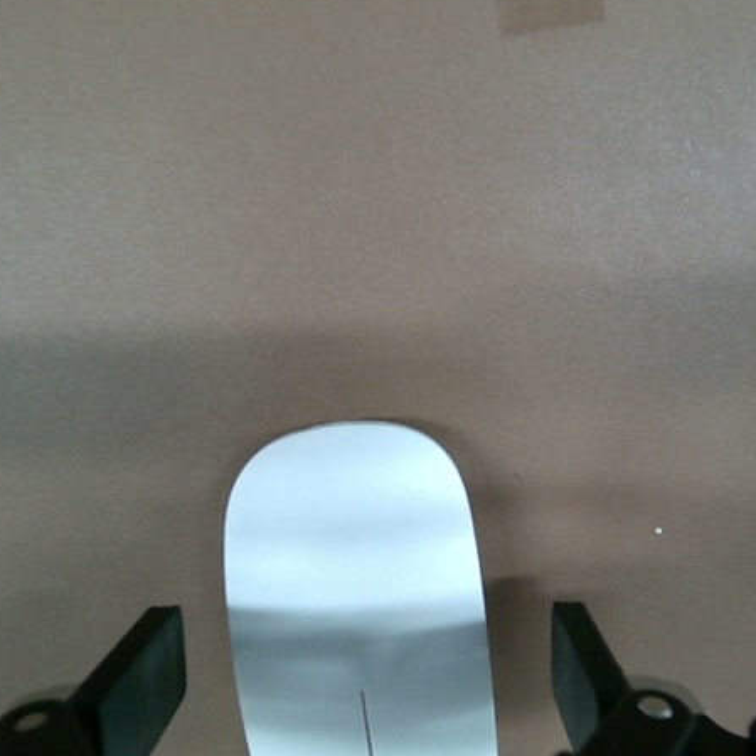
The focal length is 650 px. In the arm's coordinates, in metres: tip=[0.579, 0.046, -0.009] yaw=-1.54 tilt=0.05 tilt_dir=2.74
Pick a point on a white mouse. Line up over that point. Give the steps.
White mouse: at (359, 601)
Where the gripper would land: (370, 619)
Error right in the image ~ -0.002 m
Error up in the image ~ 0.011 m
Image right, in the arm's axes = (cos(yaw), sin(yaw)) = (cos(-1.54), sin(-1.54)) = (0.031, -1.000)
Image up, in the arm's axes = (-sin(yaw), cos(yaw)) = (1.000, 0.031)
Move = error right * image right + error up * image up = -0.002 * (0.031, -1.000) + 0.011 * (1.000, 0.031) = (0.011, 0.002) m
Goal = tip + move = (0.579, 0.046) + (0.011, 0.002) = (0.590, 0.048) m
Distance to move = sqrt(0.011**2 + 0.002**2) = 0.011 m
Already lined up (within 0.02 m)? 0.011 < 0.02, so yes
